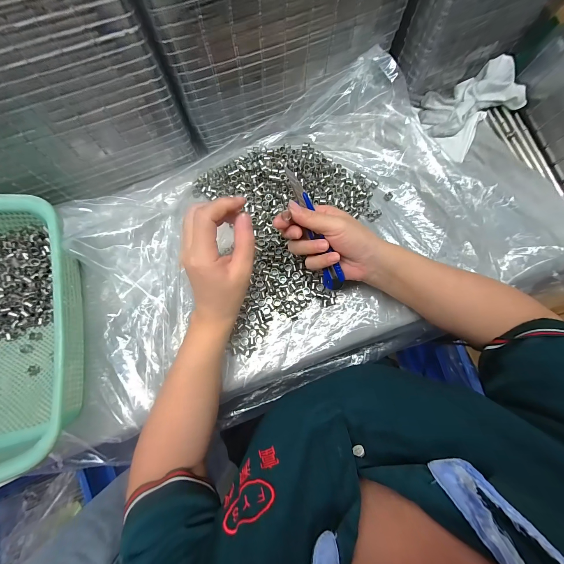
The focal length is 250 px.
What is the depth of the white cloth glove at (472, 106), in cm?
35.8
